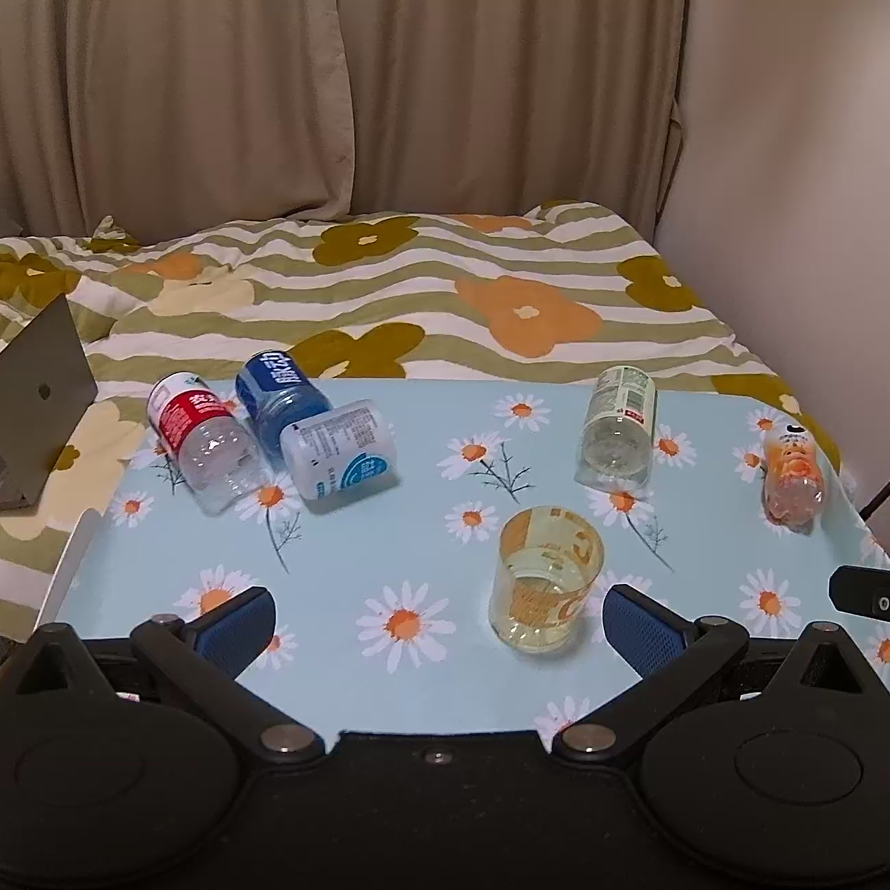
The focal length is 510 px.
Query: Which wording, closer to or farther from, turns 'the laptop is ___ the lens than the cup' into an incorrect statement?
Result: closer to
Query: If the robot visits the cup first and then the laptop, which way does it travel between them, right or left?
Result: left
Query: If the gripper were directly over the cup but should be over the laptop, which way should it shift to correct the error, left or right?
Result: left
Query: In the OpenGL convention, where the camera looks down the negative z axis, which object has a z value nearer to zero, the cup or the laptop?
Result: the cup
